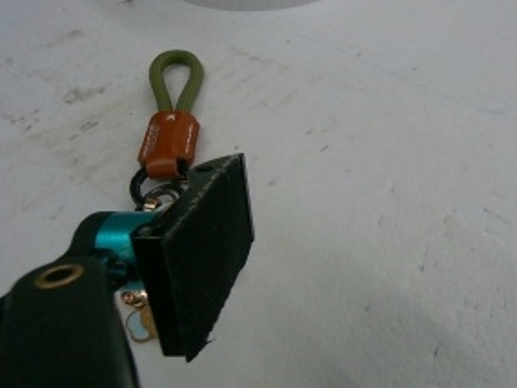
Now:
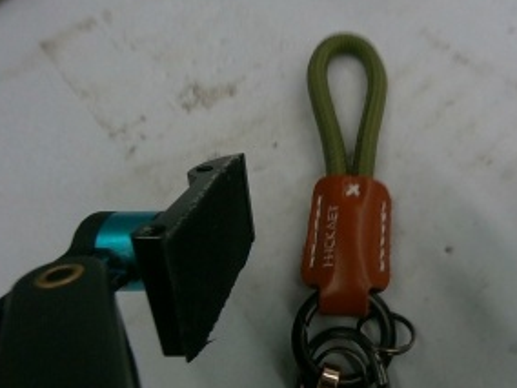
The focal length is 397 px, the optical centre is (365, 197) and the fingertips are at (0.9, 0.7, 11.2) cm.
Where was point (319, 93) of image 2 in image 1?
[157, 84]
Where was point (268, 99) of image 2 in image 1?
[127, 92]
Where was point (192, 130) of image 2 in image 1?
[72, 112]
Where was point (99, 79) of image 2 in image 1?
[3, 94]
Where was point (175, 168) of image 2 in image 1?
[59, 133]
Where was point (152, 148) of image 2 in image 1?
[43, 125]
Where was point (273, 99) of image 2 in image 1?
[131, 91]
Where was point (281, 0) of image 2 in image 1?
[137, 41]
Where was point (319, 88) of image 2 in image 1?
[157, 81]
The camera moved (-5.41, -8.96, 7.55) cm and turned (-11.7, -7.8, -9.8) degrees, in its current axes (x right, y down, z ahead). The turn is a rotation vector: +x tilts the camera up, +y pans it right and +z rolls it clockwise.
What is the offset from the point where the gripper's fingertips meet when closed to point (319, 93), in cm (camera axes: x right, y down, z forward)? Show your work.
In image 1: (157, 84)
Lens distortion: small
With the camera's turn undone = (157, 84) rotated by (11.7, 7.8, 9.8) degrees = (236, -32)
Shift in y = -32 - 93 = -125 px
Pixels from centre = -32 - 197 = -229 px
Depth = (focal length * move down - pixels from centre * move ahead) / shift = (397 * (-8.96) - (-229) * 7.55) / (-125) = (-3557.12 - (-1728.95)) / (-125) = -1828.17 / (-125) = 14.6 cm
Right of the camera = (x - centre x) * depth / focal length = (319 - 365) * 14.6 / 397 = -1.7 cm
Down from the camera = (y - centre y) * depth / focal length = (93 - 197) * 14.6 / 397 = -3.8 cm
From the fingertips = (right, down, depth) - fingertips = (-1.7, -3.8, 14.6) - (0.9, 0.7, 11.2) = (-2.6, -4.5, 3.4) cm
If I closed now, would that point be between the fingertips? no
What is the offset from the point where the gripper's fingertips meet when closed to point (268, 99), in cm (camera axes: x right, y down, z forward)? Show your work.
In image 1: (127, 92)
Lens distortion: small
With the camera's turn undone = (127, 92) rotated by (11.7, 7.8, 9.8) degrees = (206, -27)
Shift in y = -27 - 99 = -126 px
Pixels from centre = -27 - 197 = -224 px
Depth = (focal length * move down - pixels from centre * move ahead) / shift = (397 * (-8.96) - (-224) * 7.55) / (-126) = (-3557.12 - (-1691.2)) / (-126) = -1865.92 / (-126) = 14.8 cm
Right of the camera = (x - centre x) * depth / focal length = (268 - 365) * 14.8 / 397 = -3.6 cm
Down from the camera = (y - centre y) * depth / focal length = (99 - 197) * 14.8 / 397 = -3.7 cm
From the fingertips = (right, down, depth) - fingertips = (-3.6, -3.7, 14.8) - (0.9, 0.7, 11.2) = (-4.5, -4.4, 3.6) cm
If I closed now, would that point be between the fingertips? no
